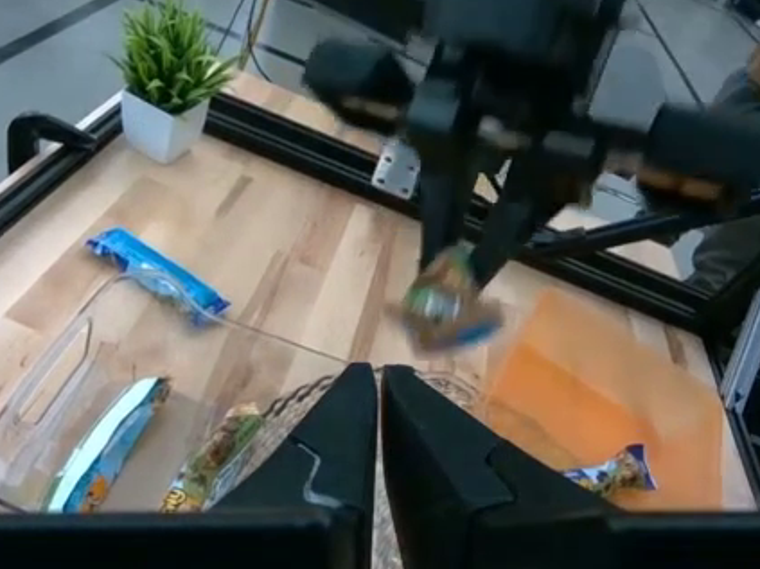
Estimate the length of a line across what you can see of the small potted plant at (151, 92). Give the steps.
True size ≈ 14.6 cm
Edge pixels: (127, 139), (195, 12)
Apparent size = √((195 - 127)² + (139 - 12)²) = 144 px
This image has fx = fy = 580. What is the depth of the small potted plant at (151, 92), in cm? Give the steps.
Distance = focal length × true size / apparent size = 580 × 14.6 / 144 = 58.8 cm
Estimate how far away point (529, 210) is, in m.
0.237
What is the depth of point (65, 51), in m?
2.261
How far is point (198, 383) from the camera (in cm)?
45.1
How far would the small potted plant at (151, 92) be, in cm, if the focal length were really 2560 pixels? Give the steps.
Distance = focal length × true size / apparent size = 2560 × 14.6 / 144 = 259.6 cm
